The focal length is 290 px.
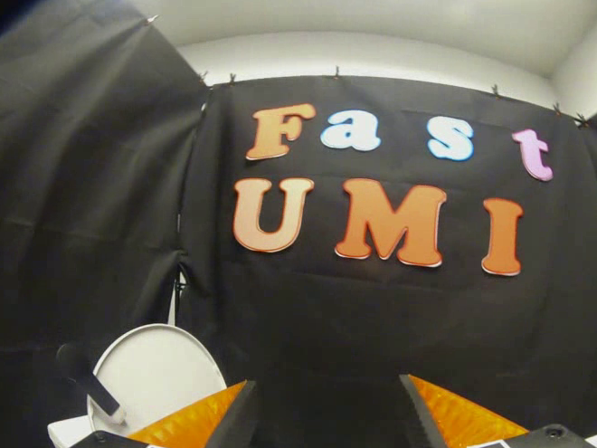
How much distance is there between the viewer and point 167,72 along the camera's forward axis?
3.584 ft

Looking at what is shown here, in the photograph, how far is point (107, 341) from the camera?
985 mm

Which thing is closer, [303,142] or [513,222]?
[513,222]

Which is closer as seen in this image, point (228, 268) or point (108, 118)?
point (108, 118)

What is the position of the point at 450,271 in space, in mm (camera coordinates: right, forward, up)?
(571, 983, -198)

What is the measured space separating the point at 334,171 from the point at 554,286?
1112 mm

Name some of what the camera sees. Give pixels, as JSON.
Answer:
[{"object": "dark handle", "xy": [88, 380]}, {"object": "white toilet lid", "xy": [156, 371]}]

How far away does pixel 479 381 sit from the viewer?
826 mm

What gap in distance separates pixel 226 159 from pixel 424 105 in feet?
3.30

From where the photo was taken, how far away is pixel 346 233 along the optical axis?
114.3 centimetres

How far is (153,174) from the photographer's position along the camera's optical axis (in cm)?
119.9

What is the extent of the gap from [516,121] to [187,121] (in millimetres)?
1632

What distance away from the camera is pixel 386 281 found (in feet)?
3.46

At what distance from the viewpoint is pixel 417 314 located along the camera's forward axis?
0.98 metres

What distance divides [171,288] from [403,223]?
44.61 inches

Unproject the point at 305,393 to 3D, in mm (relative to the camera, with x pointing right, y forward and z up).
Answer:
(10, 1064, -836)

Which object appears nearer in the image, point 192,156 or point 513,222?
point 513,222

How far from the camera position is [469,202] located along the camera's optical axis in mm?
1020
